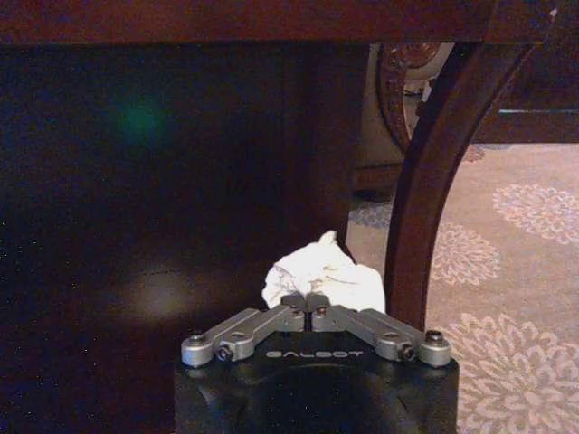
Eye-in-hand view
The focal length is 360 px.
Prompt: What's the depth to the surface at (428, 36)? Tell me briefly.
Response: The camera is 32.1 cm from the surface at (428, 36).

Prompt: I need to know which is nearer the camera, the surface at (513, 391) or the surface at (389, 141). Tell me briefly.
Response: The surface at (513, 391) is closest.

Prompt: Is the surface at (534, 120) nearer to the point the photo was taken from than the surface at (223, 94)? Write 1 for yes and 0 for no.
Response: 0

